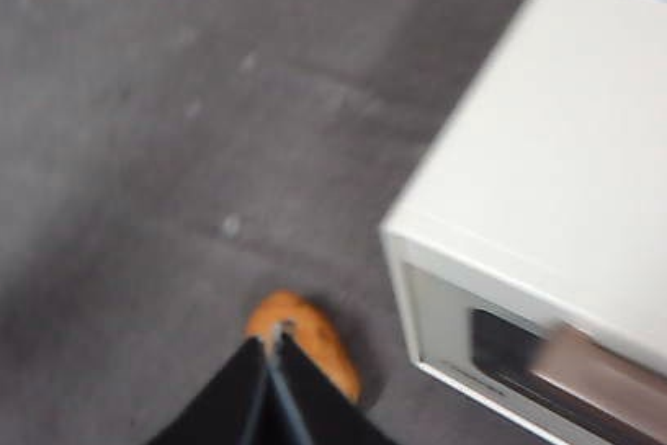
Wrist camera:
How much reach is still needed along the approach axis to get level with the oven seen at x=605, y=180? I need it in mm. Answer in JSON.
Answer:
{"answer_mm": 188}
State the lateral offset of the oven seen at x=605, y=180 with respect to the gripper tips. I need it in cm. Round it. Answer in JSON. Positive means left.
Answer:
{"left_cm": -14}
